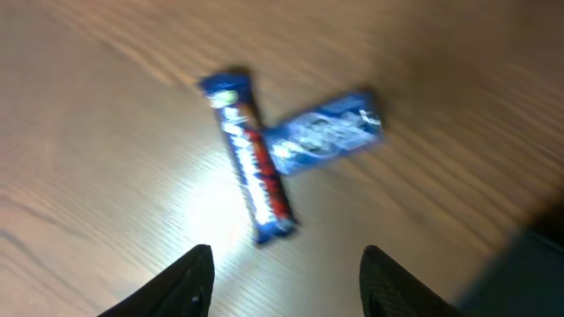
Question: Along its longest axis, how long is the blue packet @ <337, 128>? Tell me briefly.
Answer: The longest visible dimension of the blue packet @ <337, 128> is 8.1cm.

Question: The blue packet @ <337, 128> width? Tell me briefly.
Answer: For the blue packet @ <337, 128>, the width is 3.9cm.

